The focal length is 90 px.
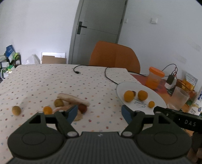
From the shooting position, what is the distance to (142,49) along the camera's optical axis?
1129mm

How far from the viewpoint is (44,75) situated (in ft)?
1.20

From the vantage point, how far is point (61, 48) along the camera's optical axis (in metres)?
1.48

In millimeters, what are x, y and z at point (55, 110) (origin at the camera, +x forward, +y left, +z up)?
(204, 110, -62)

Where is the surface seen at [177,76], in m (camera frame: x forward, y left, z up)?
(0.665, -0.722, 0.081)

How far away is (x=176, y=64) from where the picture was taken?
67.1 centimetres

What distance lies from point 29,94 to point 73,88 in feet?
0.52

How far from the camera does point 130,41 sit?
1354mm

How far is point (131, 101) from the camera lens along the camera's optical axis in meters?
0.30

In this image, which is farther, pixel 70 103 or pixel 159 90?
pixel 159 90

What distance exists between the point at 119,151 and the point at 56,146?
3.8 centimetres

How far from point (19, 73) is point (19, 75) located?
1.7 cm

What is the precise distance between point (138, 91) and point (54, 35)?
1.61 meters

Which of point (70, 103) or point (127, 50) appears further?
point (127, 50)

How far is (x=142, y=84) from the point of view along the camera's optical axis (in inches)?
20.43

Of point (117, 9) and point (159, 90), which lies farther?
point (117, 9)

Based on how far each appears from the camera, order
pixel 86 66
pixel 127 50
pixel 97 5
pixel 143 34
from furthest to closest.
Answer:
pixel 97 5
pixel 143 34
pixel 127 50
pixel 86 66

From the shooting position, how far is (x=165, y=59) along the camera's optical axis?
80.2cm

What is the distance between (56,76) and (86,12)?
58.66 inches

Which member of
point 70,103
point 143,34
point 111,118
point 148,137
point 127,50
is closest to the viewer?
point 148,137

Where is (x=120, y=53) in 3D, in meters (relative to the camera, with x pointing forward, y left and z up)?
(0.807, -0.175, 0.280)

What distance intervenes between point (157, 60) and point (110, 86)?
84.4cm

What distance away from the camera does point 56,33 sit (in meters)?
1.32
